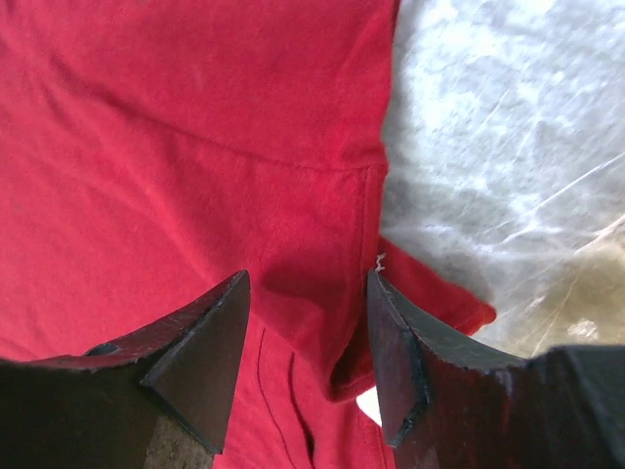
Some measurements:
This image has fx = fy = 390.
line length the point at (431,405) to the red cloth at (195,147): 6 inches
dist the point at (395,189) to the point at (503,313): 3 inches
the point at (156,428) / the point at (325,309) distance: 4 inches
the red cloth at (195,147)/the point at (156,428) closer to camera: The point at (156,428)
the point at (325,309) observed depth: 6 inches
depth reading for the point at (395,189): 7 inches
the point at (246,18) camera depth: 6 inches
